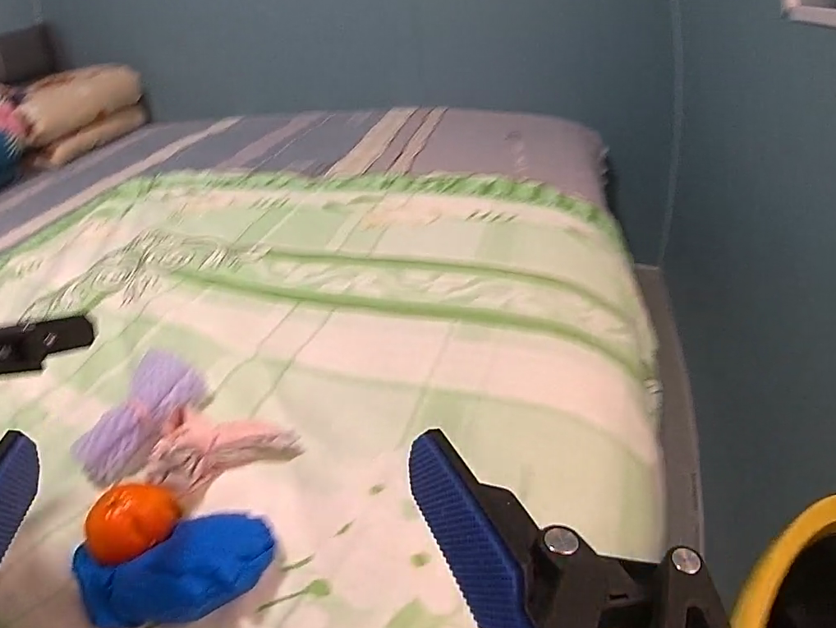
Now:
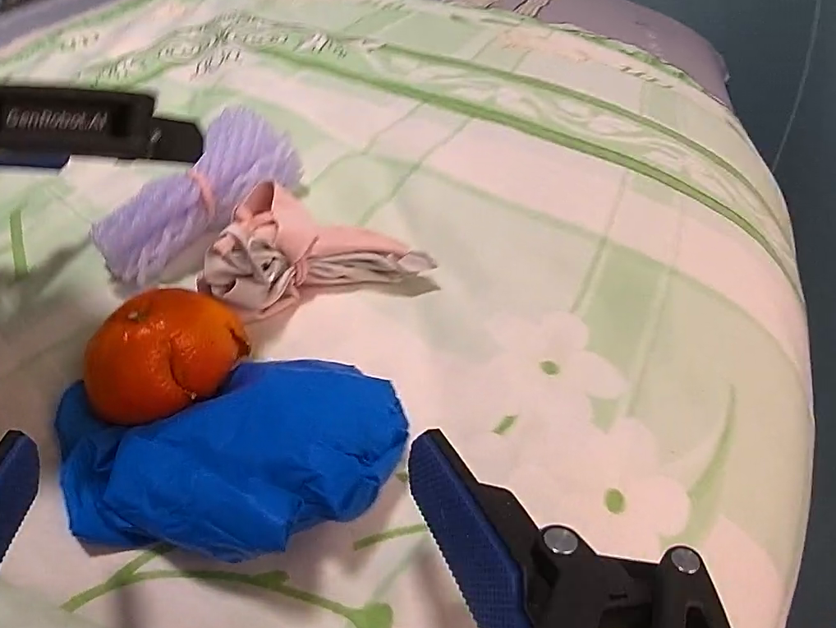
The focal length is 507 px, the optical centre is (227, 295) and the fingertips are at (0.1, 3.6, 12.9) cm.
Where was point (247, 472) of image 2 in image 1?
[183, 573]
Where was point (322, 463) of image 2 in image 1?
[221, 562]
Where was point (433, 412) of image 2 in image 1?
[299, 529]
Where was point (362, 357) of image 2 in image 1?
[252, 505]
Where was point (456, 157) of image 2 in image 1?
[320, 348]
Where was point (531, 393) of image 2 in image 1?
[363, 507]
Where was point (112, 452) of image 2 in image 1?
[109, 578]
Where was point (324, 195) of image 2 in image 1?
[224, 399]
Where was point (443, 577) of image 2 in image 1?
[311, 620]
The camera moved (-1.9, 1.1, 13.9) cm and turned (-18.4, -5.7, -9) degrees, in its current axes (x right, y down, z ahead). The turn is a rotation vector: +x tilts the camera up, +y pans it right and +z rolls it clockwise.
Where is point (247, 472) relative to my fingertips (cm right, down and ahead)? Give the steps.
In image 1: (183, 573)
Lens distortion: too large to triangulate
Depth ≈ 13.4 cm
Right of the camera ≈ 0.6 cm
Down from the camera ≈ 4.9 cm
Offset = (right, down, depth) − fingertips = (0.6, 4.9, 13.4) − (0.1, 3.6, 12.9) = (0.5, 1.3, 0.5) cm
Between the fingers? maybe
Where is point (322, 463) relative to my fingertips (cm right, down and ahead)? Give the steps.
In image 1: (221, 562)
Lens distortion: too large to triangulate
Depth ≈ 13.1 cm
Right of the camera ≈ 2.6 cm
Down from the camera ≈ 4.6 cm
Offset = (right, down, depth) − fingertips = (2.6, 4.6, 13.1) − (0.1, 3.6, 12.9) = (2.5, 1.0, 0.2) cm
Between the fingers? maybe
